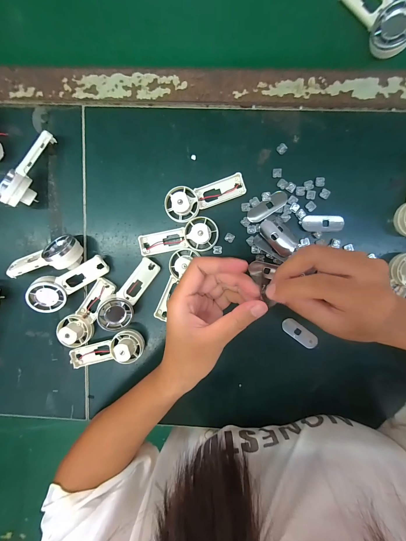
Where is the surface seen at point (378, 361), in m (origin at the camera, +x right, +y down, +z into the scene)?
(0.218, 0.113, 0.286)

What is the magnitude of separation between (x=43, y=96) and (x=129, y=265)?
8.68 inches

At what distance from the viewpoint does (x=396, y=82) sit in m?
0.251

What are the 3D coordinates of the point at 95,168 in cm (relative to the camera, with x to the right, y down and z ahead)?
(-13.0, -12.4, 27.8)

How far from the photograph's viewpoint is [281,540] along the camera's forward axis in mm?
169

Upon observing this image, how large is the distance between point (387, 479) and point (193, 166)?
1.135ft

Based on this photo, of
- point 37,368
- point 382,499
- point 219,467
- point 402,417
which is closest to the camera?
point 382,499

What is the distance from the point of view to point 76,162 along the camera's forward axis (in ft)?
0.912

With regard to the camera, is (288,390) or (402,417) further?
(288,390)

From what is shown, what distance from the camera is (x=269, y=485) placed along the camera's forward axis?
0.206 meters

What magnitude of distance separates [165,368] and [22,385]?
0.236 m

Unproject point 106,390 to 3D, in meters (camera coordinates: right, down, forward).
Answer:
(-0.131, 0.164, 0.314)

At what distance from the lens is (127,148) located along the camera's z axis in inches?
10.71

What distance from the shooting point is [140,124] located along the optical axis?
0.268m

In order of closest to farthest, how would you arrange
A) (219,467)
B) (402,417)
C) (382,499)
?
(382,499)
(219,467)
(402,417)

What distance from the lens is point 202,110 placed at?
0.265 m

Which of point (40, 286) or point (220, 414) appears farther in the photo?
point (220, 414)

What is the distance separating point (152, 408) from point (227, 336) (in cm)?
11.4

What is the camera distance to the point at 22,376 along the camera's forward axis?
30.7 centimetres

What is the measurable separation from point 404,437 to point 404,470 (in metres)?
0.051

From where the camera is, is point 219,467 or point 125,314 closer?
point 219,467

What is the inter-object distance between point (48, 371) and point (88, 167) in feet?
0.882

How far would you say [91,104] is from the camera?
0.268m
